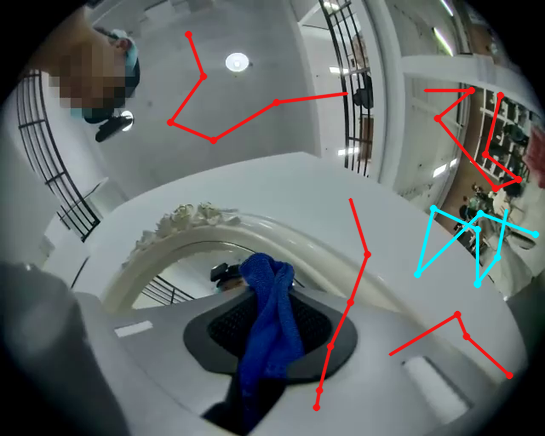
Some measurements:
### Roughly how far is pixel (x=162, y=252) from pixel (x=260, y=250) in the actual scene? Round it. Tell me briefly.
Somewhere around 0.23 meters.

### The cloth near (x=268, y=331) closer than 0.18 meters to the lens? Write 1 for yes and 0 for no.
1

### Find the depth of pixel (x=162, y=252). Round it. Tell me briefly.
Roughly 0.23 meters.

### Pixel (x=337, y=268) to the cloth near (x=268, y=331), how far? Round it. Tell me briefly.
Roughly 0.08 meters in a straight line.

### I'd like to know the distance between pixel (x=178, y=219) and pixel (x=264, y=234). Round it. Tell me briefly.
They're about 0.20 meters apart.

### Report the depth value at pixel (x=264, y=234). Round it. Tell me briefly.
That's 0.17 meters.

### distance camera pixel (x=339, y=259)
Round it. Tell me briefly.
Its depth is about 0.12 meters.

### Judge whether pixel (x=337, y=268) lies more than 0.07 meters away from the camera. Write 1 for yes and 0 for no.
1

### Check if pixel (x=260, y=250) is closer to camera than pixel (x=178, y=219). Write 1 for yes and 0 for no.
1

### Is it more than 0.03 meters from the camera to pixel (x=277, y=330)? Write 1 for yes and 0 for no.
1

